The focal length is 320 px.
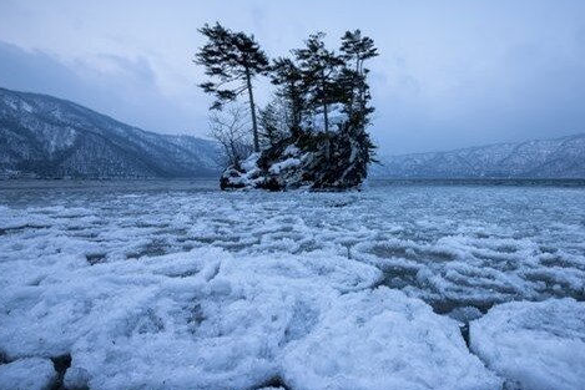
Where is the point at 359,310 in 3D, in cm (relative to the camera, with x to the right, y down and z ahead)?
(62, 104, 299)

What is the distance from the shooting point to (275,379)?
2.16 m

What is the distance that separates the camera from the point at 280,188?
82.8 ft

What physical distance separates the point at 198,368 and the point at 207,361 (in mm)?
82

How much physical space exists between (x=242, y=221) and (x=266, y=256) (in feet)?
13.1

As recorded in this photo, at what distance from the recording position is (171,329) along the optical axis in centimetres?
275

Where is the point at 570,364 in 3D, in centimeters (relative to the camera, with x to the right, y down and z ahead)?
(180, 109, 210)

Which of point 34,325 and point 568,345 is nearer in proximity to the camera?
point 568,345

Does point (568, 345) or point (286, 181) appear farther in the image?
point (286, 181)

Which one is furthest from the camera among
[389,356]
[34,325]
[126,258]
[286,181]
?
[286,181]

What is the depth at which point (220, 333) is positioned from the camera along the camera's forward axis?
8.88ft

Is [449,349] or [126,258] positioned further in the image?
[126,258]

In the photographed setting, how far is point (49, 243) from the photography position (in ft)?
18.5

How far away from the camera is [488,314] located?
2863 mm

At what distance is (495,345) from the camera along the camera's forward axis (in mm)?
2351

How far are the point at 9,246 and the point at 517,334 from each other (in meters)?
6.95

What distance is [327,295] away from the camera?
3379mm

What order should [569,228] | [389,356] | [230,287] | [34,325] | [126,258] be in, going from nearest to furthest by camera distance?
1. [389,356]
2. [34,325]
3. [230,287]
4. [126,258]
5. [569,228]

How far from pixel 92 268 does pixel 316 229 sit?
437 cm

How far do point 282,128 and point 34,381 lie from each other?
125ft

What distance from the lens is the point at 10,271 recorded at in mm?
4079

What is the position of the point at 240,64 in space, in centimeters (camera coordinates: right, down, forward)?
(-423, -1078, 2592)

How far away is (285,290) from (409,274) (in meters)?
1.69
